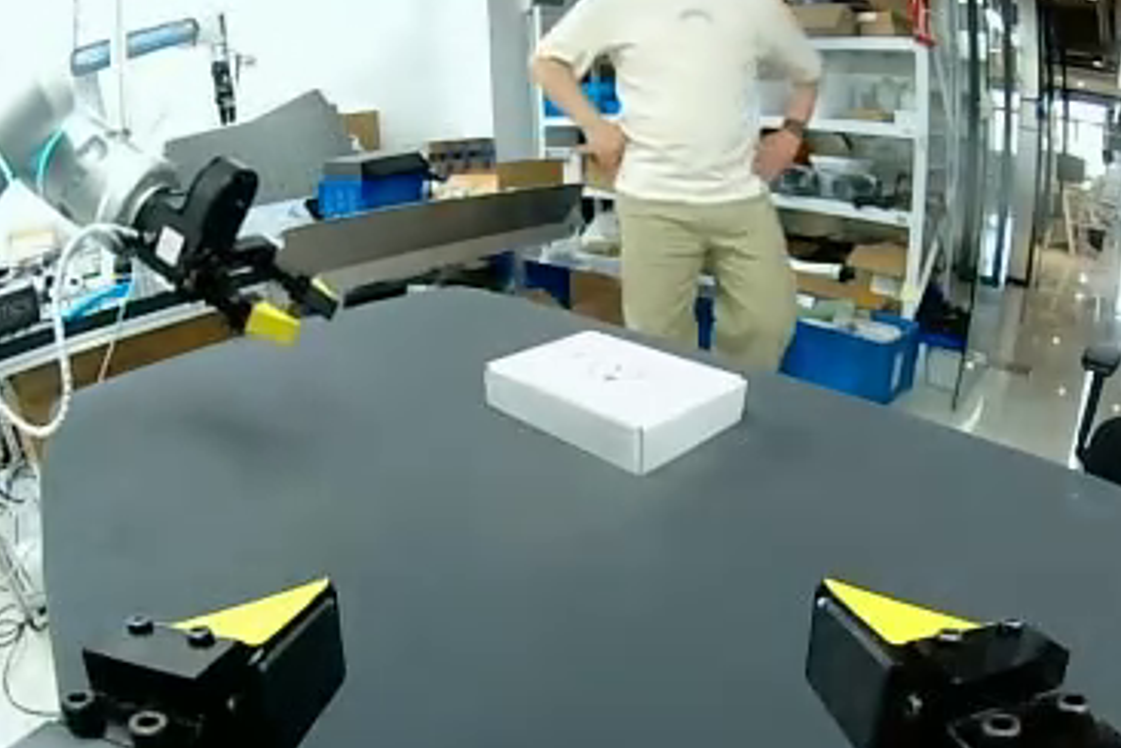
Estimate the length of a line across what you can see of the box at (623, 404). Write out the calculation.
Real size ≈ 22.8 cm
Opposite edges: (487, 361), (718, 434)
Apparent size = √((718 - 487)² + (434 - 361)²) = 242 px
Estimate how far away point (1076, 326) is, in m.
3.186
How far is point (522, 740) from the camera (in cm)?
26.2
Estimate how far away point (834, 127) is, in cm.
250.4
